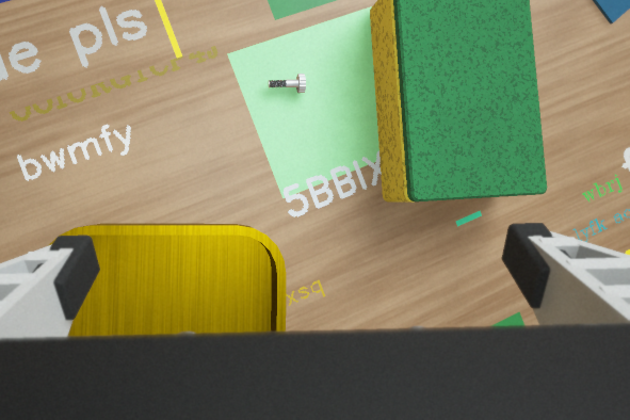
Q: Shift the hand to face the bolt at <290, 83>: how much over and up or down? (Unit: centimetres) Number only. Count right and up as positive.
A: (-0.2, 0.2)
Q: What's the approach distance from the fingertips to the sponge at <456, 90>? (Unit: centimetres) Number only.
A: 11.0
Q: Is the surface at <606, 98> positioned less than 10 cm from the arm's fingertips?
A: No
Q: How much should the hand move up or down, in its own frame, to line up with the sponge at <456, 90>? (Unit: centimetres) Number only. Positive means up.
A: 0.5
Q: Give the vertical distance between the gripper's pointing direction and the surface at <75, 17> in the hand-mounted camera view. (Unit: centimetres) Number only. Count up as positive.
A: 3.2
